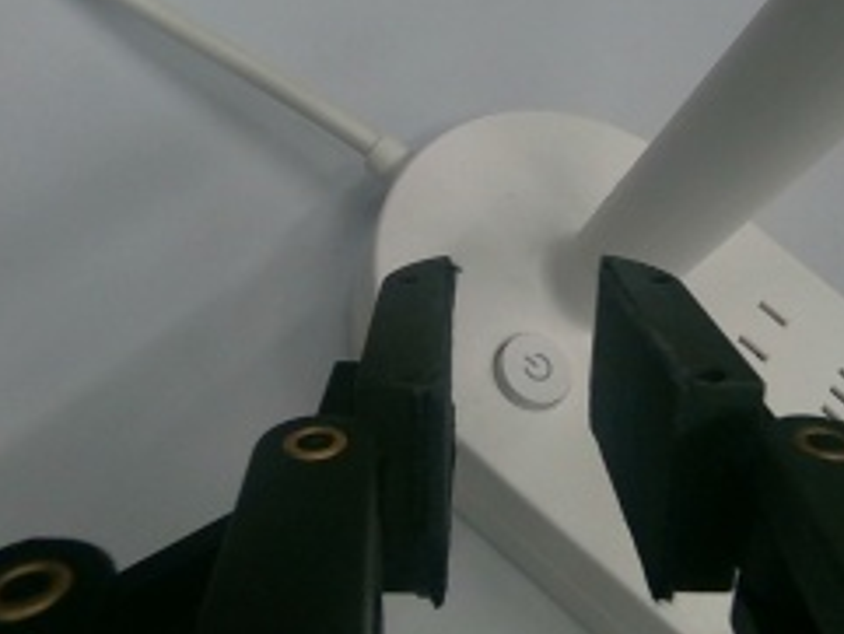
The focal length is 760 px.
### For a 3 centimetres opening, is the small round power button narrow enough?
yes

### distance camera the small round power button
Use centimetres.
15.2 centimetres

